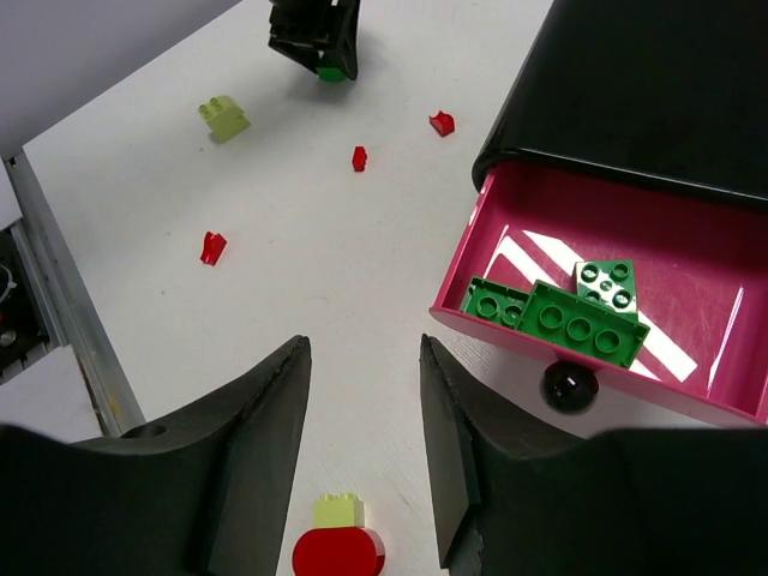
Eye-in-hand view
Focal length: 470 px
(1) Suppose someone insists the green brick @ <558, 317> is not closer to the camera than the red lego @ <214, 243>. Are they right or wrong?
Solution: wrong
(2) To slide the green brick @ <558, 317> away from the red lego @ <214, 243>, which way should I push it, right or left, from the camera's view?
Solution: right
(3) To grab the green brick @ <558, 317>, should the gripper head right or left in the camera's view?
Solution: right
